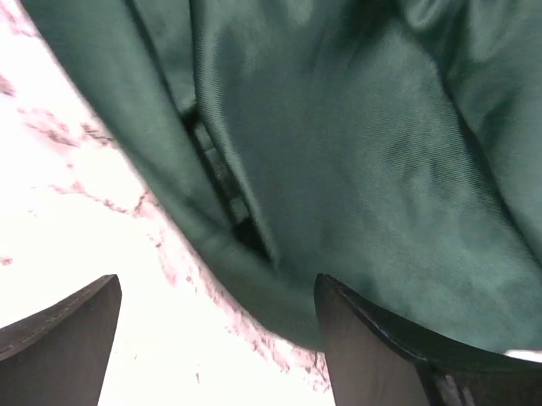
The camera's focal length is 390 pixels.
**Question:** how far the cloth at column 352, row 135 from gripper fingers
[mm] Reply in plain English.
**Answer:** Distance from the claw tips to the cloth at column 352, row 135 is estimated at 81 mm.

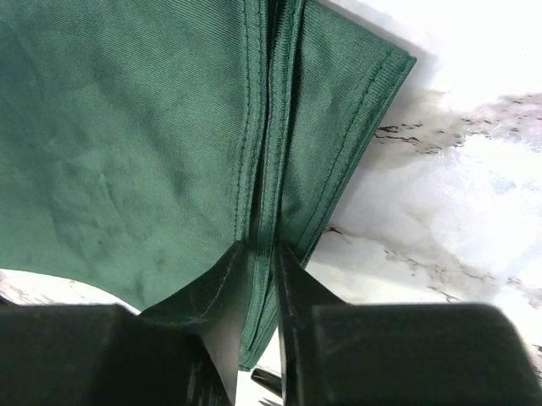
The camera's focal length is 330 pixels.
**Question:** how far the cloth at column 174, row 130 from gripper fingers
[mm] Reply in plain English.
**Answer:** Distance from the claw tips to the cloth at column 174, row 130 is estimated at 62 mm.

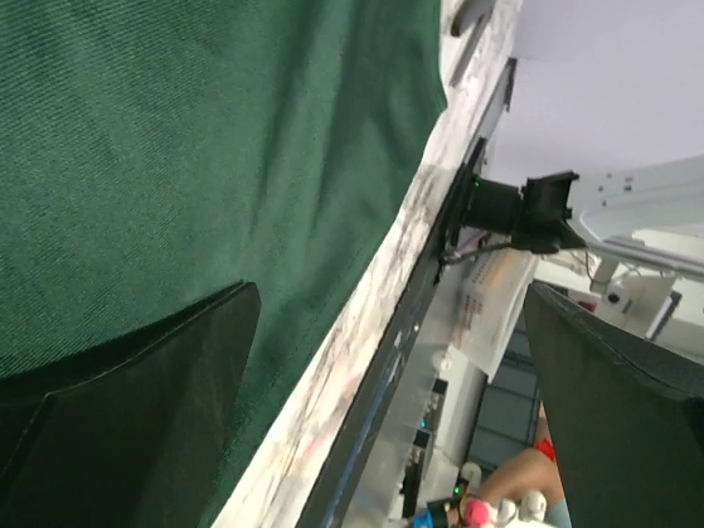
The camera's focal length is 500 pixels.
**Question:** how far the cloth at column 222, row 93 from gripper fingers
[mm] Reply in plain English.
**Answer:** Distance from the claw tips to the cloth at column 222, row 93 is estimated at 72 mm.

